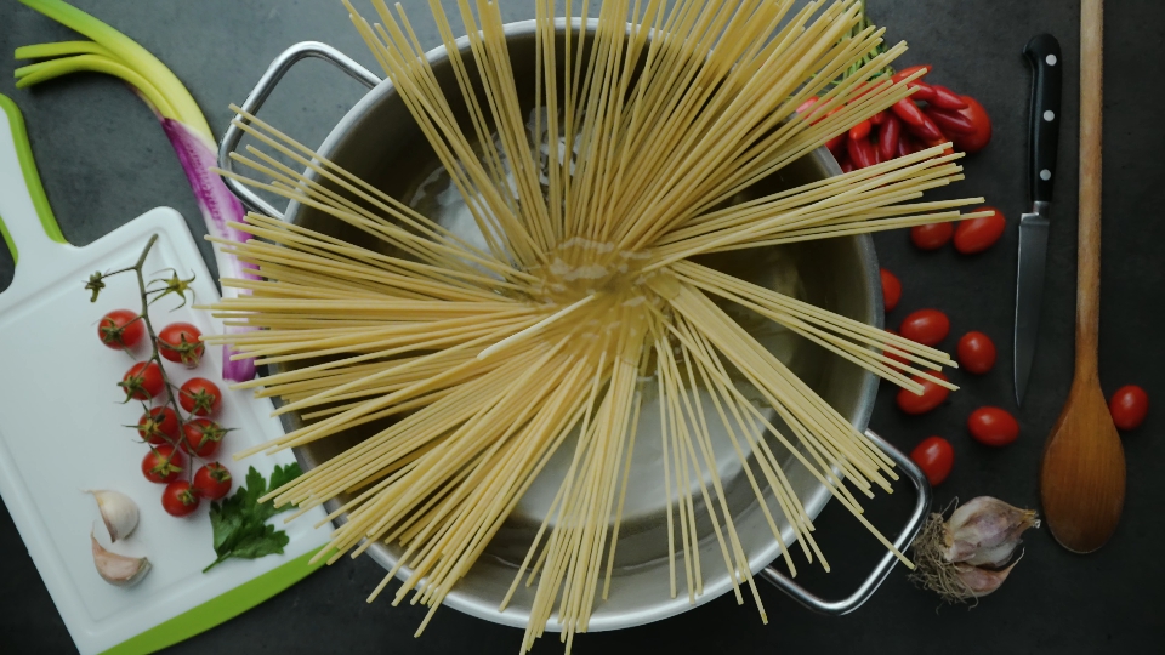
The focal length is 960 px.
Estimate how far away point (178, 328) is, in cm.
53.0
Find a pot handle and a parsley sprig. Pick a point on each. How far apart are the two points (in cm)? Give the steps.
Pot handle: at (885, 560), depth ≈ 44.3 cm
Parsley sprig: at (250, 518), depth ≈ 53.7 cm
Difference across the image ≈ 32.7 cm
Depth difference = 53.7 − 44.3 = 9.4 cm
Distance = √(difference across the image² + depth difference²) = √(32.7² + 9.4²) = 34.0 cm
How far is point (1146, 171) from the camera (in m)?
0.545
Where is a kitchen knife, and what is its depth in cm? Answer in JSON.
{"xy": [1040, 198], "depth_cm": 52.7}
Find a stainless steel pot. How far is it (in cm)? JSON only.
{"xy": [642, 530], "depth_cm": 46.8}
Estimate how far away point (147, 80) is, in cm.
53.6
